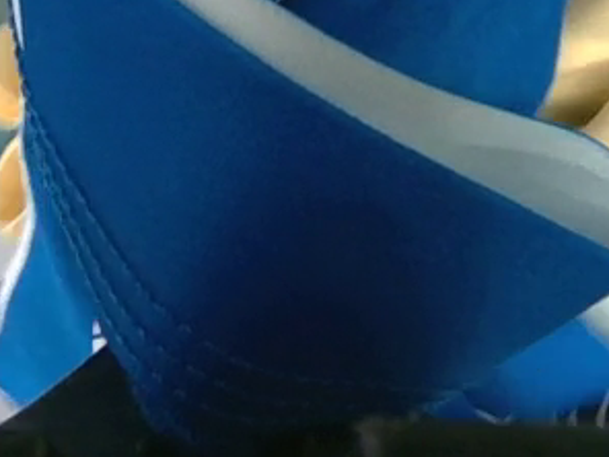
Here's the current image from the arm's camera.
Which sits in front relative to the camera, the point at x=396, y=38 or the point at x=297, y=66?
the point at x=297, y=66
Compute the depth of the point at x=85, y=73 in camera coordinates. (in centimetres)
about 7.6 centimetres
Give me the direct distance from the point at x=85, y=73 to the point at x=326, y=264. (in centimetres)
about 2.7 centimetres
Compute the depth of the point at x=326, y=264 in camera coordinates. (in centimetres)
about 7.8 centimetres
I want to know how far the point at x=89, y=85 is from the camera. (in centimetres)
about 7.7 centimetres
